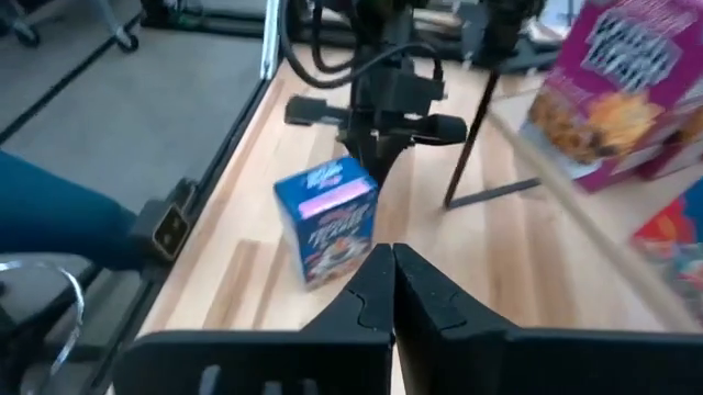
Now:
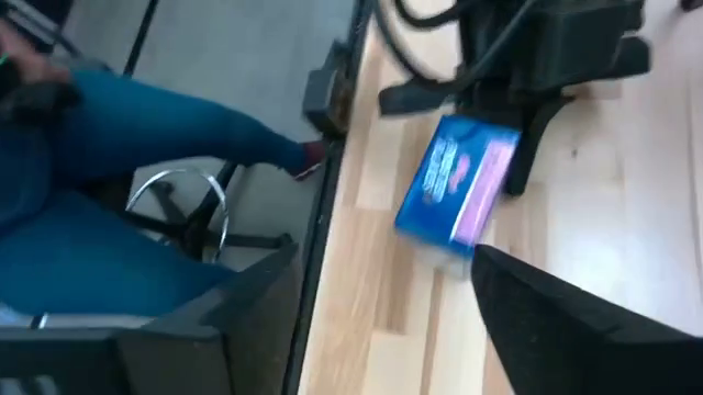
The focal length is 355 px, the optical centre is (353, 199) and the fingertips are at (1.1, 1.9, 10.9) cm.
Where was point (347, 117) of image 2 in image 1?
[177, 248]
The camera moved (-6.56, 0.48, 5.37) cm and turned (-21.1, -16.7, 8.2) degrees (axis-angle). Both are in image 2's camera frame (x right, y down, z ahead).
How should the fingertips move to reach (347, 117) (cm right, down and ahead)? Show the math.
In image 1: (177, 248)
Lens distortion: small
Without the rotation = (177, 248) rotated by (21.1, 16.7, -8.2) degrees = (291, 132)
Shift in x = 291 − 347 = -56 px
Pixels from centre = 291 − 353 = -62 px
Depth = (focal length × move right − pixels from centre × move ahead) ÷ shift = (355 × (-6.56) − (-62) × 5.37) ÷ (-56) = (-2328.8 − (-332.94)) ÷ (-56) = -1995.86 ÷ (-56) = 35.6 cm
Right of the camera = (x − centre x) × depth ÷ focal length = (347 − 353) × 35.6 ÷ 355 = -0.6 cm
Down from the camera = (y − centre y) × depth ÷ focal length = (117 − 199) × 35.6 ÷ 355 = -8.2 cm
Offset = (right, down, depth) − fingertips = (-0.6, -8.2, 35.6) − (1.1, 1.9, 10.9) = (-1.7, -10.1, 24.7) cm
Between the fingers? no
